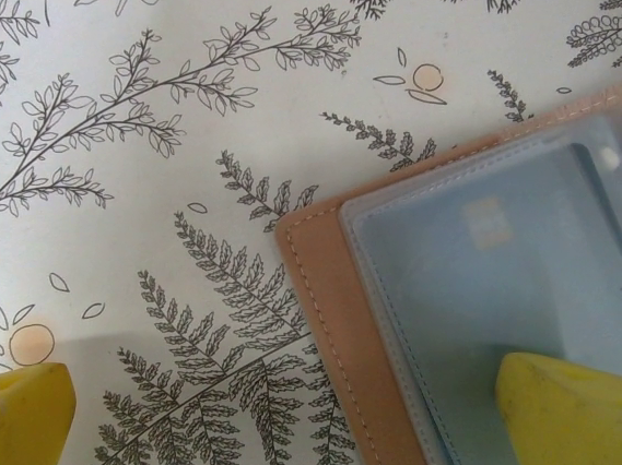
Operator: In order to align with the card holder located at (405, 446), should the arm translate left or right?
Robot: right
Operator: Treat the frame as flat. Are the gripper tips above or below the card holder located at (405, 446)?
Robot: above
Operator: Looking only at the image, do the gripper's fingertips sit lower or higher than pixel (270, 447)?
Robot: higher
